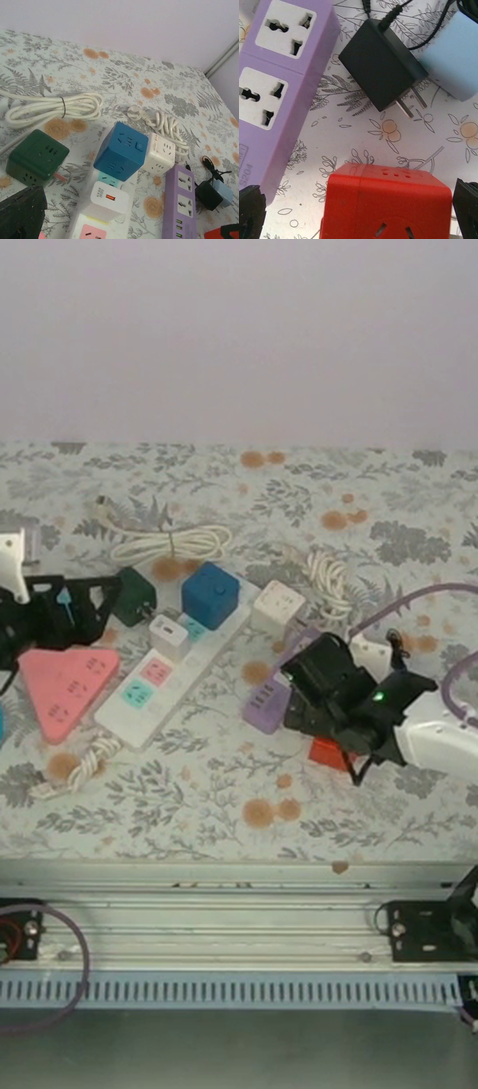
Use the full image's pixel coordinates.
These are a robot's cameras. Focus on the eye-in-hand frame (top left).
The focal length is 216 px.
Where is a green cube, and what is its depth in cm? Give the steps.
Pixel: (37, 157)
Edge pixels: (20, 181), (50, 137)
Size in the image = √((50 - 20)² + (181 - 137)²) = 53 px
Real size ≈ 7.1 cm
Distance from the camera = focal length × real size / size in the image = 216 × 7.1 / 53 = 28.9 cm
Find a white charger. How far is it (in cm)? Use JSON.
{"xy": [108, 199], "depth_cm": 26.4}
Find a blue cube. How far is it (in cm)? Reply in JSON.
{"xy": [122, 149], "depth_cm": 30.9}
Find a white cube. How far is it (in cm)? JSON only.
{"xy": [161, 152], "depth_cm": 39.4}
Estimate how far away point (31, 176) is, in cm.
27.8
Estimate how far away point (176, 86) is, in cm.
69.4
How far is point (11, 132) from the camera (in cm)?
33.5
